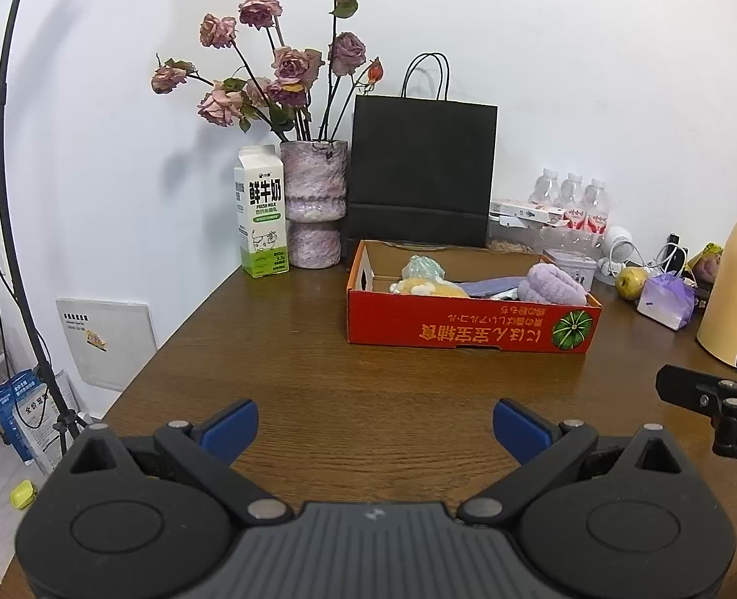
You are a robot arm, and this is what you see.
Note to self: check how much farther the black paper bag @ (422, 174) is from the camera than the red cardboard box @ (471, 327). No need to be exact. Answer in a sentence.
That's about 19 cm.

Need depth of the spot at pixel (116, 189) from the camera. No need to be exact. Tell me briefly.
Around 76 cm.

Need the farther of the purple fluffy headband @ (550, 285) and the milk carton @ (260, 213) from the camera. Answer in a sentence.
The milk carton, it's more distant.

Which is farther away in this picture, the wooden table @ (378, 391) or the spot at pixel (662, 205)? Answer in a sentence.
The spot at pixel (662, 205) is deeper.

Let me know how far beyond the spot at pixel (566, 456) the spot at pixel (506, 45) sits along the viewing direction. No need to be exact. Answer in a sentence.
It's 52 cm farther away.

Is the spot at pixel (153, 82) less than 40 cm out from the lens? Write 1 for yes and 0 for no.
0

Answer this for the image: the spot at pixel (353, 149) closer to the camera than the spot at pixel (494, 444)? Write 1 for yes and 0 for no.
0

